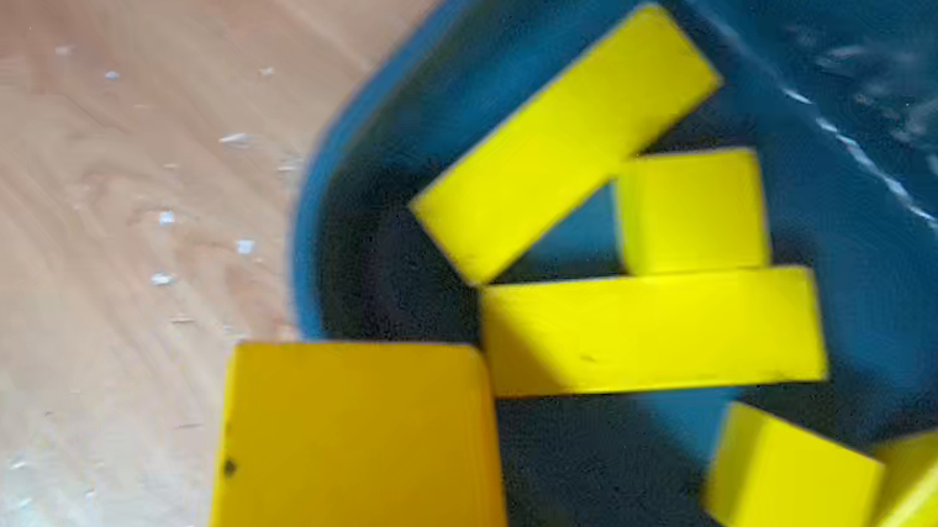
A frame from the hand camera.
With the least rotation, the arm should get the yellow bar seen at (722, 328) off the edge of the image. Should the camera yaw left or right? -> left
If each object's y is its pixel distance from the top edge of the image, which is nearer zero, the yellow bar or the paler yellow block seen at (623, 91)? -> the paler yellow block
